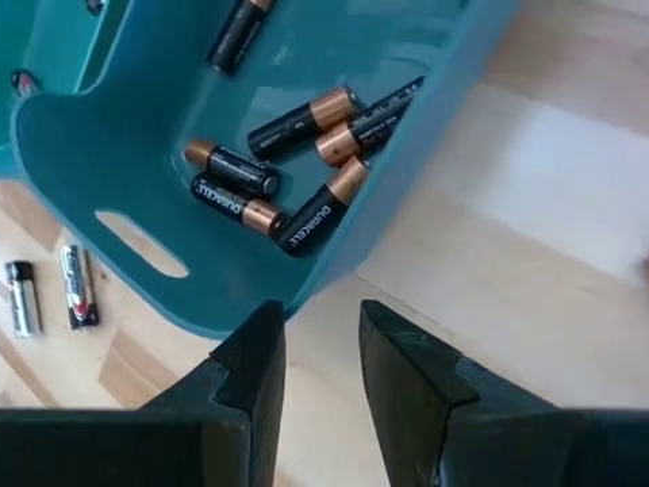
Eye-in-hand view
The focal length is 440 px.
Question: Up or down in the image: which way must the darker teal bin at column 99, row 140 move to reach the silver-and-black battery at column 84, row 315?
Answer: Down.

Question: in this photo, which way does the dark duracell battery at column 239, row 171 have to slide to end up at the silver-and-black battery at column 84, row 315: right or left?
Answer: Left.

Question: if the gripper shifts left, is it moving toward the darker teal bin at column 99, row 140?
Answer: Yes.

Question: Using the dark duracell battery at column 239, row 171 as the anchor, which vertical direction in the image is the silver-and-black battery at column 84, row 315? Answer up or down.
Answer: Down.

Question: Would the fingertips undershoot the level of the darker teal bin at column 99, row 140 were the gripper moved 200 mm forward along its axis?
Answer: No.

